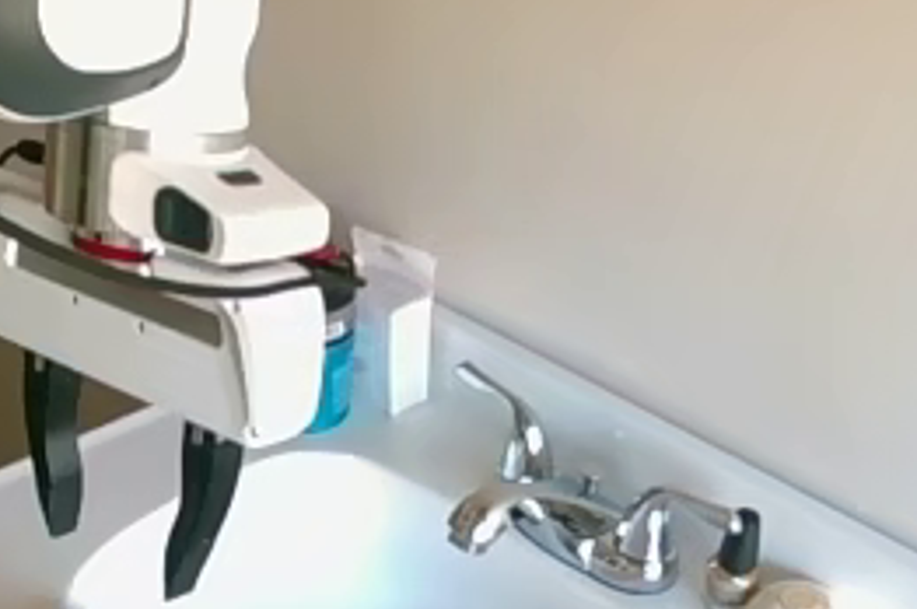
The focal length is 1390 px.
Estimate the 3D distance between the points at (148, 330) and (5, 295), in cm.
10.1
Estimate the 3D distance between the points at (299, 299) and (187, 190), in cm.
6.4
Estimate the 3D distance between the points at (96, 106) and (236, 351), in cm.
11.7
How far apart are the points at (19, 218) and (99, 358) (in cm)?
8.0
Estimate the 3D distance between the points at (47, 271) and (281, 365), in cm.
14.5
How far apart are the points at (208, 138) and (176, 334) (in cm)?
8.5
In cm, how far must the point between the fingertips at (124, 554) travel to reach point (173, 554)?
5.1
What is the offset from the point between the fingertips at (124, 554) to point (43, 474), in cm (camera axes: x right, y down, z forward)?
-4.2, -4.0, 0.7
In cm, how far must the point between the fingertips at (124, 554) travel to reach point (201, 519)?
6.8
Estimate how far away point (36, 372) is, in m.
0.683
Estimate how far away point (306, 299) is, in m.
0.592
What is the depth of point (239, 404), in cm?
59.1
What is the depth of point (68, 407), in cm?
68.4
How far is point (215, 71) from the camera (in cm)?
58.0
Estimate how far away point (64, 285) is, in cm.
64.5
